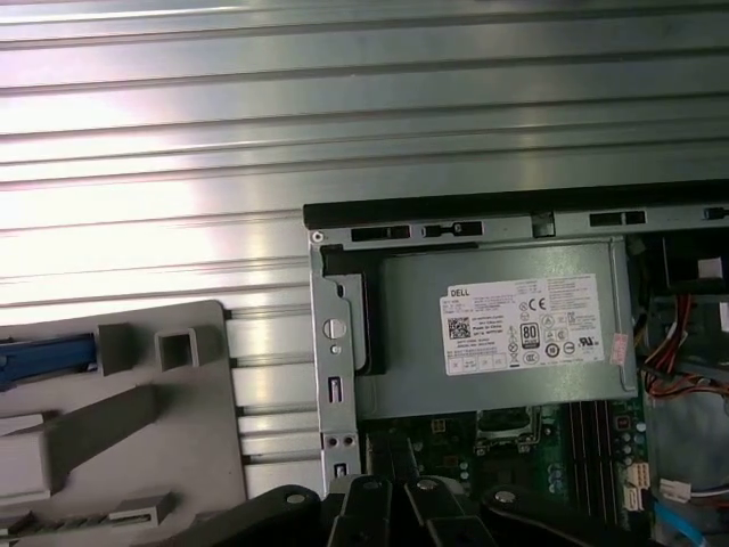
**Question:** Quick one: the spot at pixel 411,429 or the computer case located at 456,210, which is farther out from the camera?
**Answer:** spot at pixel 411,429

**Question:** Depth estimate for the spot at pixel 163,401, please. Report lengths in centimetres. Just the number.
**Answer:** 36.2

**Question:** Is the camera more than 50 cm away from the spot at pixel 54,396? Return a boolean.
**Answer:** false

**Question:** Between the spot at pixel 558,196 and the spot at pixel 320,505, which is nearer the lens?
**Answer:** spot at pixel 320,505

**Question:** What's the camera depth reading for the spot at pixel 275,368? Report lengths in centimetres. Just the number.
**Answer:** 37.0

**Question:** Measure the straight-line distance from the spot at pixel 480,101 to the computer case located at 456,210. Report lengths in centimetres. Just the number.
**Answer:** 22.0

